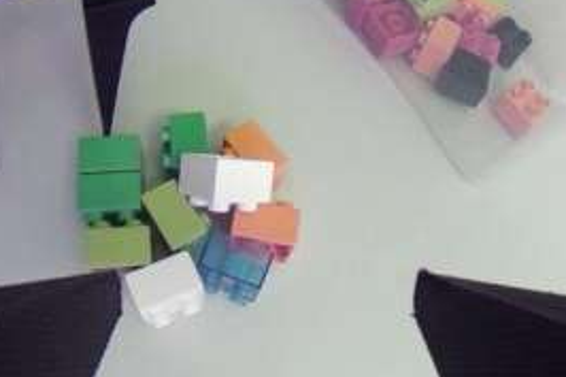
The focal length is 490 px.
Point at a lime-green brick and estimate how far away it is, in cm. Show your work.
Location: (181, 224)
Edge pixels: (157, 187), (193, 240)
Apparent size = √((193 − 157)² + (240 − 187)²) = 64 px
Physical size ≈ 3.1 cm
Distance = focal length × physical size ÷ apparent size = 490 × 3.1 ÷ 64 = 23.7 cm
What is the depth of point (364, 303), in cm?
24.7
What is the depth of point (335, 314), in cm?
24.3
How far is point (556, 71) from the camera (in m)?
0.192
